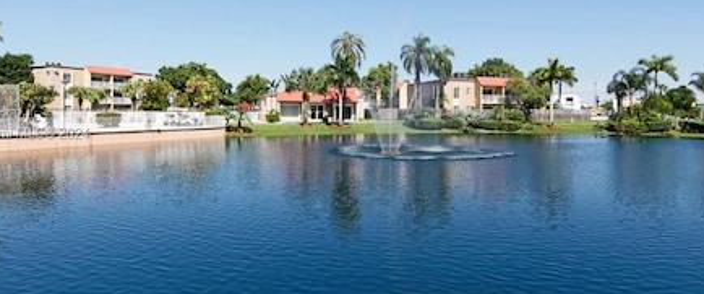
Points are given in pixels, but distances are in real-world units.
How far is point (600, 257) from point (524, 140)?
2139 inches

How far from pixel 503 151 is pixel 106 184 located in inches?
1277

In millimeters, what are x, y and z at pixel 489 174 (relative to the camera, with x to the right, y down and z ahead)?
(8133, 1637, 36153)

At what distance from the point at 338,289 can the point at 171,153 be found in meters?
42.0

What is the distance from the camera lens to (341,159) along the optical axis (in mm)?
46434

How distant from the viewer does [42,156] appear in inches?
1971

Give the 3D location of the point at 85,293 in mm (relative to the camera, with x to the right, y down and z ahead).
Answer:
(-6090, 3347, 14850)

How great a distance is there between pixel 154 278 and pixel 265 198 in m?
12.2

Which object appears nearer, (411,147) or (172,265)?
(172,265)

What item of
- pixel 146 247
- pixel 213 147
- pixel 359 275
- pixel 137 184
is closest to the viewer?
pixel 359 275

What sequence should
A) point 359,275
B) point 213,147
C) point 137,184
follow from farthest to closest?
point 213,147
point 137,184
point 359,275

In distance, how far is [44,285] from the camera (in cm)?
1561

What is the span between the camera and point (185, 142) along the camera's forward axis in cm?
6825

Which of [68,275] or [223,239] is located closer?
[68,275]

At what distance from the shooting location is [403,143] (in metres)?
64.5

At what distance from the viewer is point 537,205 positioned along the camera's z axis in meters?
25.4

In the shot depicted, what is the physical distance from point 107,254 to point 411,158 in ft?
99.5

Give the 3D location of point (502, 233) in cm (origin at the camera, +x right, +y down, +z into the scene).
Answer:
(498, 285, 2024)

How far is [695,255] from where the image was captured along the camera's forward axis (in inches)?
672

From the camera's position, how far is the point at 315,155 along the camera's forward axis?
51.4m

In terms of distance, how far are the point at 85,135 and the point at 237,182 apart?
1266 inches

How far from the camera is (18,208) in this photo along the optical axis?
2606 centimetres

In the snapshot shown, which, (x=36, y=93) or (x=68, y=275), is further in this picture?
(x=36, y=93)
